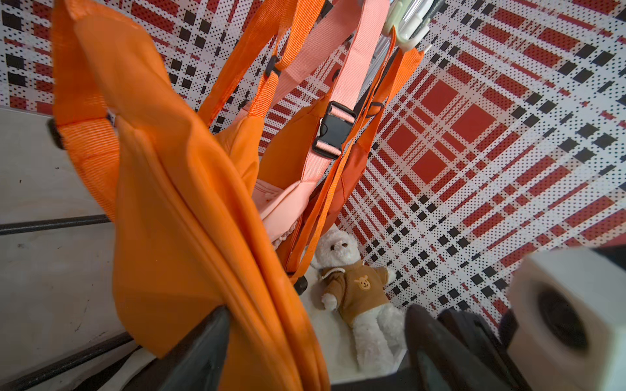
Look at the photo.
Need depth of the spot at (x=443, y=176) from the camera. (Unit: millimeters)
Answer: Close to 597 mm.
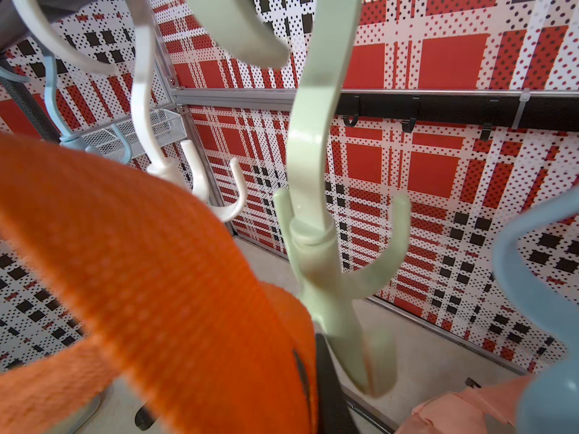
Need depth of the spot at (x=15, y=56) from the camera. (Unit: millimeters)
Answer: Close to 455 mm.
